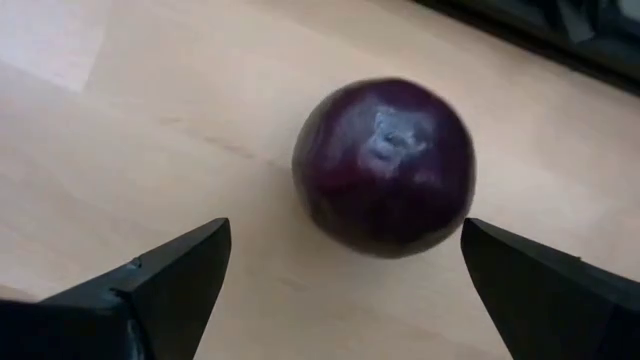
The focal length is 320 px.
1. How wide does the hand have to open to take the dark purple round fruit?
around 2.6 in
